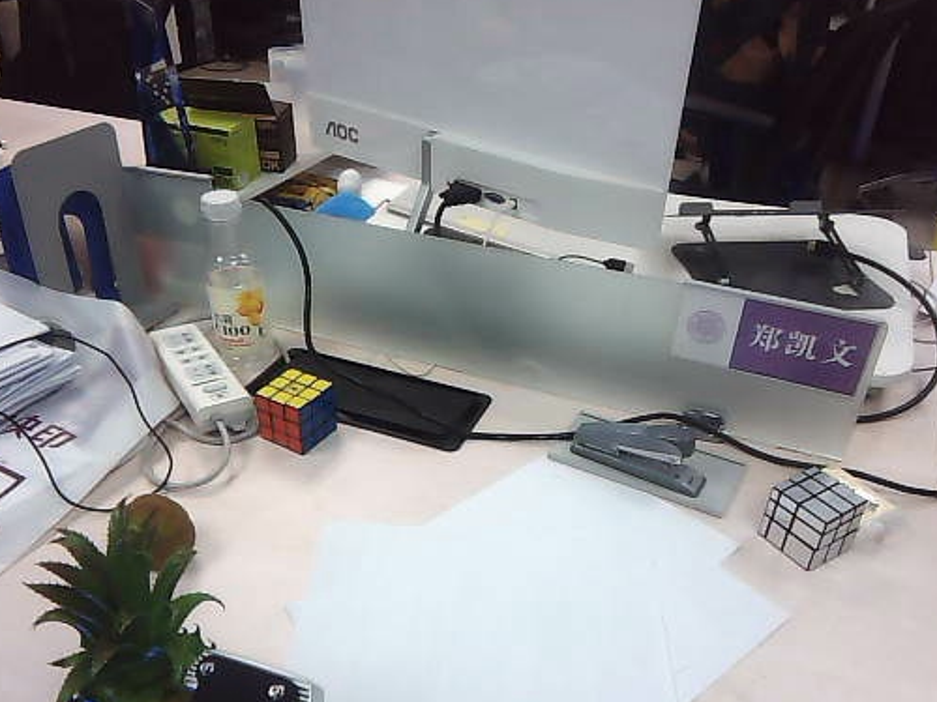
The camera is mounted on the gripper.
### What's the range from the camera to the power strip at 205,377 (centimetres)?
Along the camera's viewing axis, the power strip at 205,377 is 91.1 cm out.

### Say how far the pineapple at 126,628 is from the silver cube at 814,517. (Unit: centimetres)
The real-world distance between the pineapple at 126,628 and the silver cube at 814,517 is approximately 55.6 cm.

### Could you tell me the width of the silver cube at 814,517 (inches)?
The silver cube at 814,517 has a width of 3.4 in.

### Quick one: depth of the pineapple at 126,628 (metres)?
The distance between the lens and the pineapple at 126,628 is 0.455 m.

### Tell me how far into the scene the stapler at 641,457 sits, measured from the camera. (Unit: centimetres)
The stapler at 641,457 has a depth from the camera of 85.4 cm.

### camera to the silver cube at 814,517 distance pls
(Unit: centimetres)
The camera is separated from the silver cube at 814,517 by 73.4 cm.

